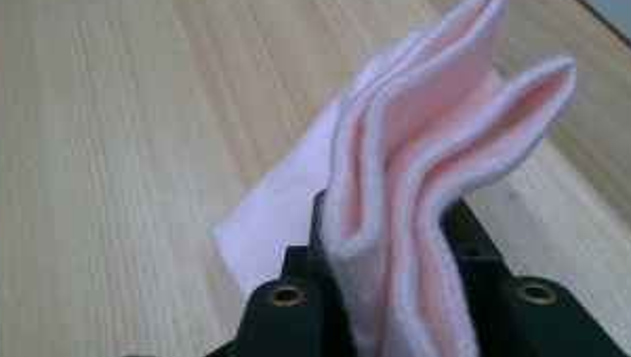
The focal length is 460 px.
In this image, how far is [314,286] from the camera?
0.074 metres

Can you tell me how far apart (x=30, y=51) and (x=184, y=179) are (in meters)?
0.103

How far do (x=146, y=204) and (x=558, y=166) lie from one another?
0.135 m

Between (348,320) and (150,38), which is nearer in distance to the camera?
(348,320)

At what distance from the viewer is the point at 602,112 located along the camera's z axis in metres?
0.151

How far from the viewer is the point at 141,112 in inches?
6.94

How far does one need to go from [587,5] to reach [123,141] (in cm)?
18.8

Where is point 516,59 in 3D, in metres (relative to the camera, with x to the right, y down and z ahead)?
(0.076, -0.045, 0.167)

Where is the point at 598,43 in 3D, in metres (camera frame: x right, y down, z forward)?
(0.107, -0.052, 0.166)

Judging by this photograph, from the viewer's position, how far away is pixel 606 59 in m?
0.162

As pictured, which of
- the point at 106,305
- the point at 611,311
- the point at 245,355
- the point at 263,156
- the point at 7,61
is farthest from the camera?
the point at 7,61

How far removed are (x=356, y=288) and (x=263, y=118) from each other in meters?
0.105

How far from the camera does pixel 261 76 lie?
17.8 centimetres

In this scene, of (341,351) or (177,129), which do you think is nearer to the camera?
(341,351)

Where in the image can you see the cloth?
[430,179]

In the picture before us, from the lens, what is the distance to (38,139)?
176mm

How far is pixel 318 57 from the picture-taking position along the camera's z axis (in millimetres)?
180

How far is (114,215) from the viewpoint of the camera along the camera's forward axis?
155 mm
